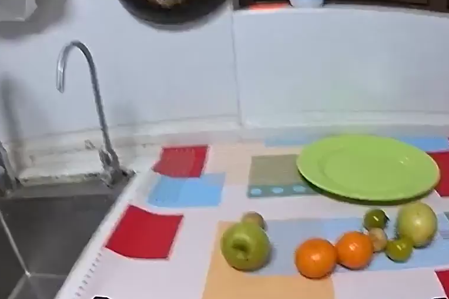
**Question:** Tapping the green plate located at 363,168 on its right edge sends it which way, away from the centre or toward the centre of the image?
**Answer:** toward the centre

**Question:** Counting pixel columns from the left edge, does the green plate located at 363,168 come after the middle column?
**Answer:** yes

